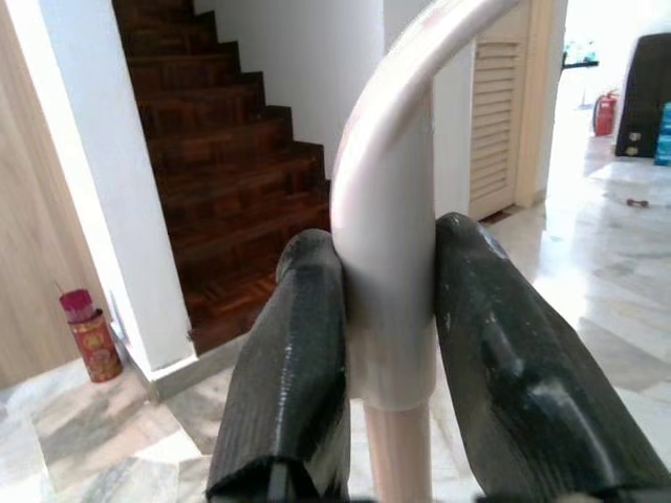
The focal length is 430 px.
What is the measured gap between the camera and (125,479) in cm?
99.2

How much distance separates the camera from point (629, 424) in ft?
0.26

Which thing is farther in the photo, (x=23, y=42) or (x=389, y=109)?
(x=23, y=42)

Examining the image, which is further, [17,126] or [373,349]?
[17,126]

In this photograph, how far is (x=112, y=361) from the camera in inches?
52.38

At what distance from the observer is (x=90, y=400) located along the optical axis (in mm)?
1255

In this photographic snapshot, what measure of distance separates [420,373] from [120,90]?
3.377ft

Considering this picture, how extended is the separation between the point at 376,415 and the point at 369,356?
2.2cm

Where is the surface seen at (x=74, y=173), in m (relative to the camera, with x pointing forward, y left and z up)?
(1.079, 0.659, 0.187)

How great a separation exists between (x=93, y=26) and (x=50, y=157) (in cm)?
51.0

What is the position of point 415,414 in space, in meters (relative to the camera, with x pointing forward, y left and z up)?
(0.105, -0.020, -0.042)

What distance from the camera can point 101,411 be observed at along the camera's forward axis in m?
1.21

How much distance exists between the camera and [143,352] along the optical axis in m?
1.19

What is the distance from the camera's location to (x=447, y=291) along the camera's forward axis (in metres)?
0.08

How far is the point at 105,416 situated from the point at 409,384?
1350 mm

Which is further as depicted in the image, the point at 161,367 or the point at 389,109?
the point at 161,367

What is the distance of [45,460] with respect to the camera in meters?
1.07

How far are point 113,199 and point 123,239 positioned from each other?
0.10 meters

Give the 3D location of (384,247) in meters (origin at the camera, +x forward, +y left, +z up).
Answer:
(0.079, -0.009, 0.000)

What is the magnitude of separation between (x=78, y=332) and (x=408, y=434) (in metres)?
1.40

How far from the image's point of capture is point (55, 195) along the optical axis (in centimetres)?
127.6
